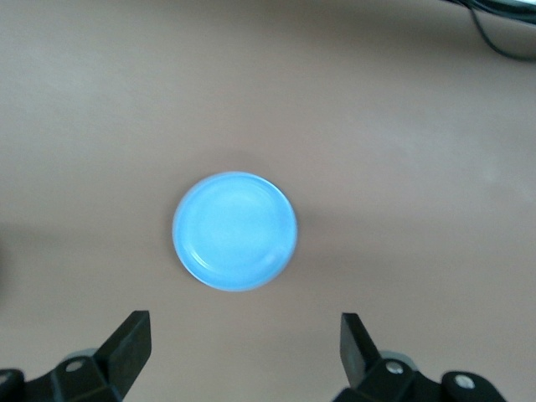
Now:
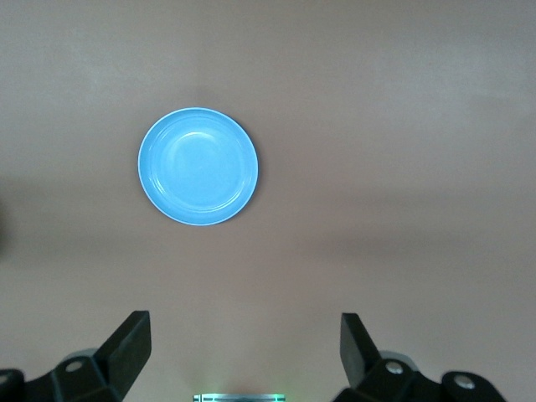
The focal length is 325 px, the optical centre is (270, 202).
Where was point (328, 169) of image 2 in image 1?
[356, 240]
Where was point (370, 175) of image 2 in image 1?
[392, 248]
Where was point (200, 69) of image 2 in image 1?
[248, 135]
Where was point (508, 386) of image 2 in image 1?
out of view
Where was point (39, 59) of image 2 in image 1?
[82, 105]
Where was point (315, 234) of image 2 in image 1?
[337, 301]
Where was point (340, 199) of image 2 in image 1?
[363, 269]
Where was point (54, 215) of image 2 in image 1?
[67, 268]
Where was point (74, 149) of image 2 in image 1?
[102, 200]
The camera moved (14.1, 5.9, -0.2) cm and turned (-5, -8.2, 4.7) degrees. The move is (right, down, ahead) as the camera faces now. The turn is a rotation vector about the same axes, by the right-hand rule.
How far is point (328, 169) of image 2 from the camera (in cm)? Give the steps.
Same point in image 1: (356, 240)
Lens distortion: small
Without the rotation = (356, 240) rotated by (5, 8.2, -4.7) degrees = (409, 203)
Disparity in x = 409 − 328 = 81 px
Pixels from centre = 409 − 270 = 139 px
Depth = (focal length × move right − pixels from centre × move ahead) ÷ disparity = (325 × 14.1 − 139 × (-0.2)) ÷ 81 = (4582.5 − (-27.8)) ÷ 81 = 4610.3 ÷ 81 = 56.9 cm
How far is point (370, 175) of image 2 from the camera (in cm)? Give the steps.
Same point in image 1: (392, 248)
Lens distortion: small
Without the rotation = (392, 248) rotated by (5, 8.2, -4.7) degrees = (450, 209)
Disparity in x = 450 − 370 = 80 px
Pixels from centre = 450 − 270 = 180 px
Depth = (focal length × move right − pixels from centre × move ahead) ÷ disparity = (325 × 14.1 − 180 × (-0.2)) ÷ 80 = (4582.5 − (-36)) ÷ 80 = 4618.5 ÷ 80 = 57.7 cm
